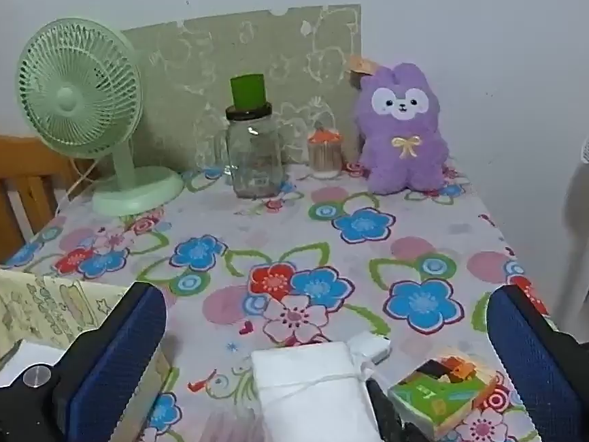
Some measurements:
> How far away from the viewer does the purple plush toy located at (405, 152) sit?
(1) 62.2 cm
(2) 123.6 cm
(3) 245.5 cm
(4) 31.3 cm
(1) 62.2 cm
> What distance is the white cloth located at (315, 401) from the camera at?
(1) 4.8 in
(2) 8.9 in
(2) 8.9 in
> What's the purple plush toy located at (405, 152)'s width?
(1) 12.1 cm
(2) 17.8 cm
(1) 12.1 cm
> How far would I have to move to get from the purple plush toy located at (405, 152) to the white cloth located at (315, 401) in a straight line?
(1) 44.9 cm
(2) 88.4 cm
(1) 44.9 cm
